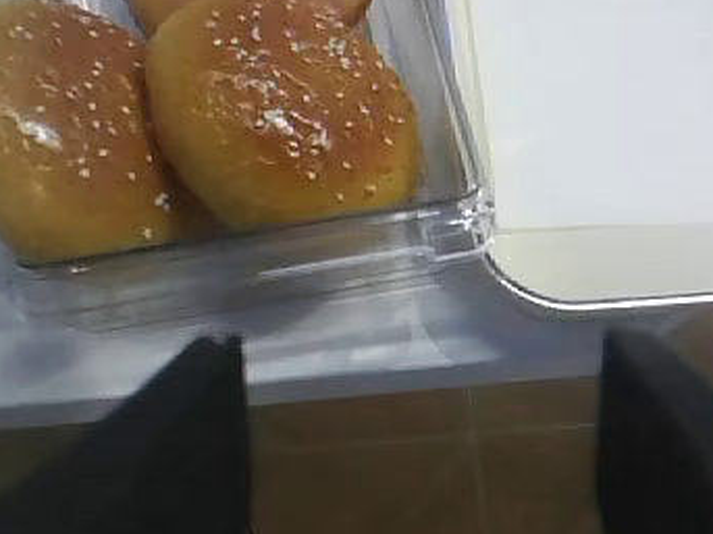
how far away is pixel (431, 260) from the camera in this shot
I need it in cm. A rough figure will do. around 30 cm
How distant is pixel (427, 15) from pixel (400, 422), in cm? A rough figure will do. around 90 cm
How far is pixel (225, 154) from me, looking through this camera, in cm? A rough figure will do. around 29 cm
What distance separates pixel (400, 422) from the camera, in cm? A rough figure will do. around 123 cm
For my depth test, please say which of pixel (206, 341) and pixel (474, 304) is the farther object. pixel (474, 304)
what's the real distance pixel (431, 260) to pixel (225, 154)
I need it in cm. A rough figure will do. around 7 cm
